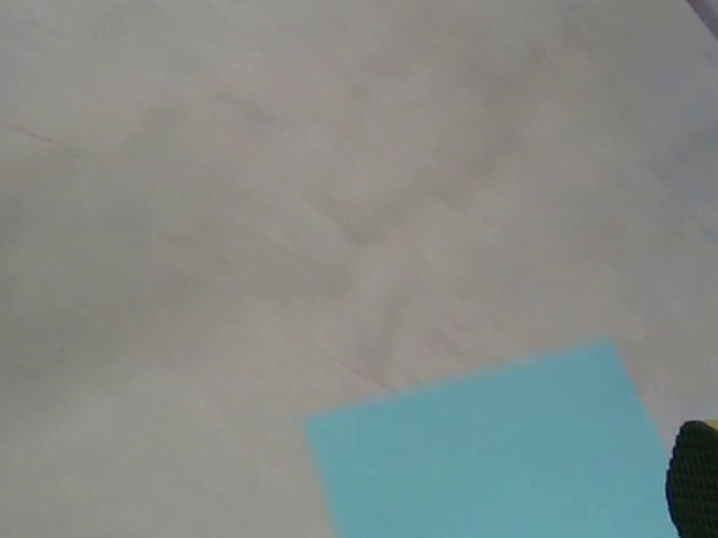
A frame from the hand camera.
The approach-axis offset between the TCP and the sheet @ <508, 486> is 15 centimetres.
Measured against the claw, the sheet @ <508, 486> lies right.
